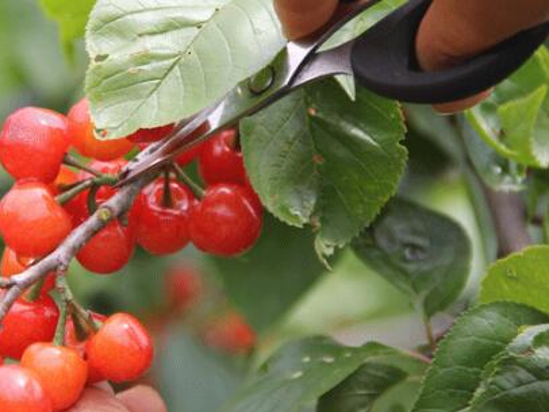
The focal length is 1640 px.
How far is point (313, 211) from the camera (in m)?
0.416
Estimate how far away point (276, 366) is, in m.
0.458
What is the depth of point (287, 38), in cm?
38.5
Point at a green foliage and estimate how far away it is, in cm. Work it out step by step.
Pixel: (325, 160)
Edge pixels: (244, 153), (404, 165)
Size in the image = √((404 − 244)² + (165 − 153)²) = 160 px
Real size ≈ 4.1 cm
Depth = focal length × real size / size in the image = 1640 × 4.1 / 160 = 42.0 cm
